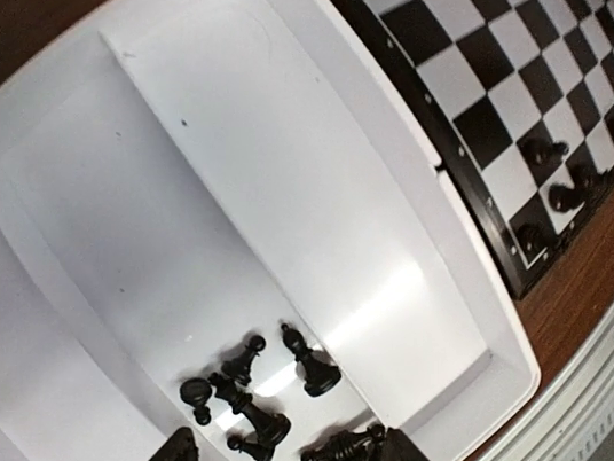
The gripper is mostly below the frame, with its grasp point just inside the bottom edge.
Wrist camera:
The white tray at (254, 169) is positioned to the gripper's left.
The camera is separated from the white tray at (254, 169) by 17.4 cm.
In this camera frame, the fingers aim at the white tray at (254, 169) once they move up.
